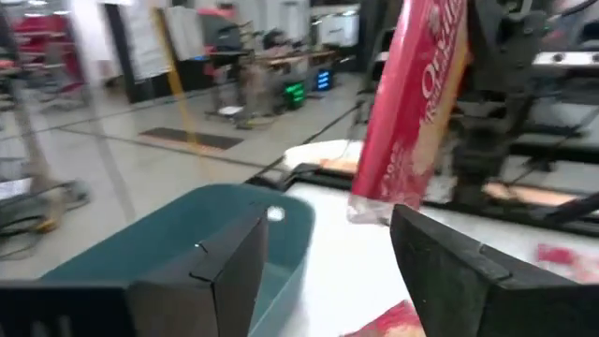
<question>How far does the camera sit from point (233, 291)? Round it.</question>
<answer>about 3 inches</answer>
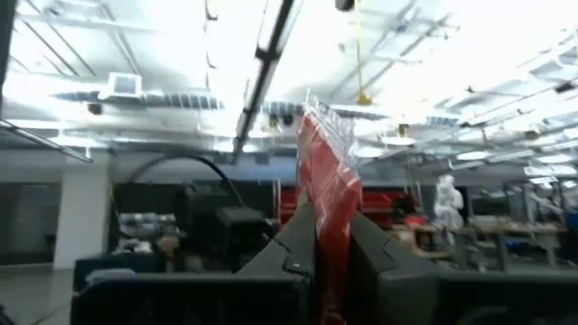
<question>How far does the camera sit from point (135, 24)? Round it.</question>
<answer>about 88 inches</answer>
